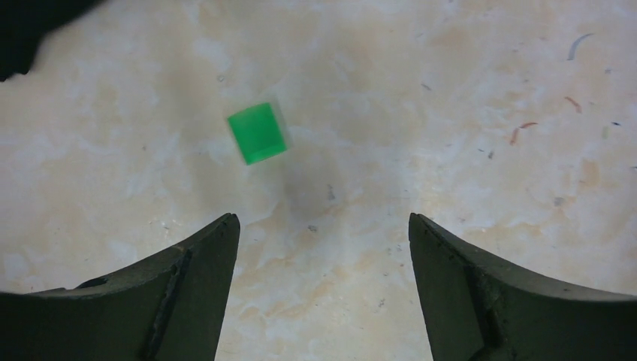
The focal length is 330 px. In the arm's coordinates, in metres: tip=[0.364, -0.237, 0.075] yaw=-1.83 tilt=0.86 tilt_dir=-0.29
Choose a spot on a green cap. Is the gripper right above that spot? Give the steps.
Green cap: at (253, 122)
Going straight down, the gripper lands at: (320, 209)
Offset right in the picture ≈ -0.040 m
Offset up in the picture ≈ 0.053 m
Picture right, in the arm's axes = (cos(yaw), sin(yaw)) = (cos(-1.83), sin(-1.83)) = (-0.256, -0.967)
Picture up, in the arm's axes = (-sin(yaw), cos(yaw)) = (0.967, -0.256)
Move = offset right × picture right + offset up × picture up = -0.040 × (-0.256, -0.967) + 0.053 × (0.967, -0.256) = (0.061, 0.025) m
New position = tip + move = (0.364, -0.237) + (0.061, 0.025) = (0.425, -0.212) m
Distance to move = √(0.061² + 0.025²) = 0.066 m
Lined up (within 0.02 m)? 0.066 ≥ 0.02, so no
